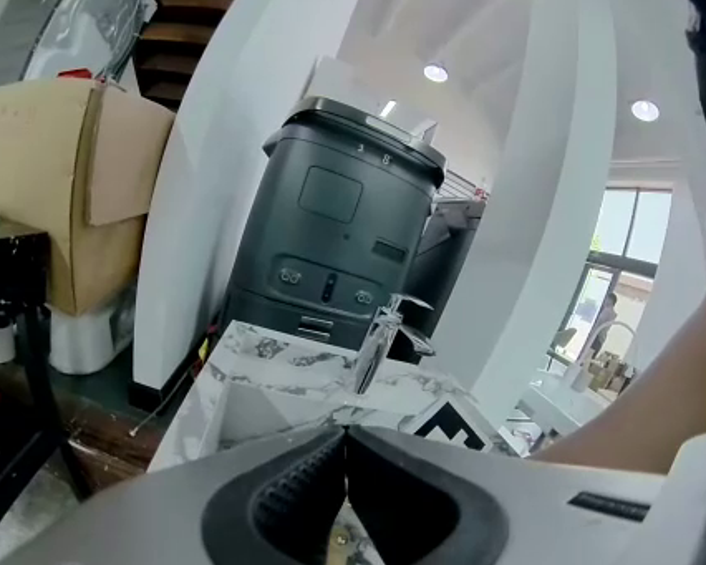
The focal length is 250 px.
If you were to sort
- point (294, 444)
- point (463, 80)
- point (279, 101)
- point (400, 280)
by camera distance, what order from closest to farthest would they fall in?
point (294, 444) < point (400, 280) < point (279, 101) < point (463, 80)

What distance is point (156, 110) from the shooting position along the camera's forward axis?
0.401 m

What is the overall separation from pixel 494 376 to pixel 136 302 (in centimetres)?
94.1

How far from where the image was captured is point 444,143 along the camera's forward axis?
15.341 ft

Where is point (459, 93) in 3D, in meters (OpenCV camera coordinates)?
(2.225, -3.946, 4.392)

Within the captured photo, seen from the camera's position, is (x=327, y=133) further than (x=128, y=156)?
Yes

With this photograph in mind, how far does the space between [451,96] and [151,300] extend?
6.039 metres

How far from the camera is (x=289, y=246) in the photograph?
0.672 meters

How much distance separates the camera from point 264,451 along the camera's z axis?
7.4 centimetres

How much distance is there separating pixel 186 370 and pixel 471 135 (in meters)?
6.001

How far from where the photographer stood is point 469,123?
14.986 feet

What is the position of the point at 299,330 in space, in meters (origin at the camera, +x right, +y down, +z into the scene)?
(-0.159, 0.142, 0.720)

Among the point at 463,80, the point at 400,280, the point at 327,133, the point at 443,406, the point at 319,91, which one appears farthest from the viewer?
the point at 463,80

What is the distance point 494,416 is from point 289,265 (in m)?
0.703

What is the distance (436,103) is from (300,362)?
5.814 metres

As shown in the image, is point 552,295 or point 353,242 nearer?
point 552,295

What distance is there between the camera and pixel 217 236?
2.799ft

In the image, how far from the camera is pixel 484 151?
4.721 meters

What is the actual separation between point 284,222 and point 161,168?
343mm

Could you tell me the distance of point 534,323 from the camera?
52.5 cm

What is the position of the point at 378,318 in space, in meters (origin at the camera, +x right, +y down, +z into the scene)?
(0.038, 0.054, 0.366)

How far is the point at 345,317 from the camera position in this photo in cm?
75.4

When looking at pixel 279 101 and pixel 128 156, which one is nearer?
pixel 128 156
